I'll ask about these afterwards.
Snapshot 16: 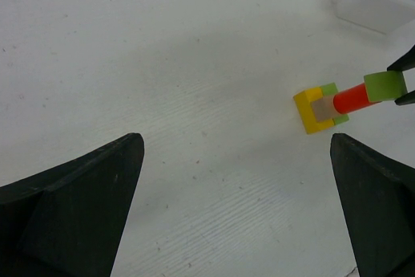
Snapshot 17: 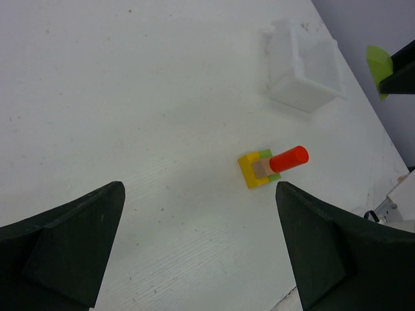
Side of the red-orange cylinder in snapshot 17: right.
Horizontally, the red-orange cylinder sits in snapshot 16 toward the right.
